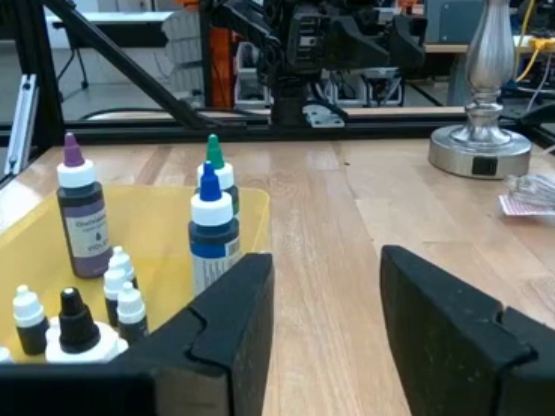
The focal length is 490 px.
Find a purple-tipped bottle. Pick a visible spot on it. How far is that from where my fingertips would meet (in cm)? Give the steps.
Where the fingertips would meet: pixel (328, 263), depth ≈ 10.9 cm
Purple-tipped bottle: pixel (78, 192), depth ≈ 37.3 cm
Forward = object depth − fingertip depth = 37.3 − 10.9 = 26.4 cm
Right of the fingertips ≈ -16.6 cm
Down from the fingertips ≈ -0.9 cm
Straight-line distance = √(forward² + right² + down²) = √(26.4² + (-16.6)² + (-0.9)²) = 31.2 cm
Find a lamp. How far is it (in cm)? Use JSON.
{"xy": [480, 150], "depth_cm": 59.1}
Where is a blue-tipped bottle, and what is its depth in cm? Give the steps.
Position in the image: (212, 229)
Opposite edges: (190, 228), (238, 226)
Apparent size = √((238 − 190)² + (228 − 226)²) = 48 px
Actual size ≈ 2.8 cm
Distance from the camera = focal length × actual size / apparent size = 490 × 2.8 / 48 = 28.6 cm
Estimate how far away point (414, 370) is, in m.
0.086
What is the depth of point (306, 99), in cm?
73.7
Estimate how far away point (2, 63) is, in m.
4.538
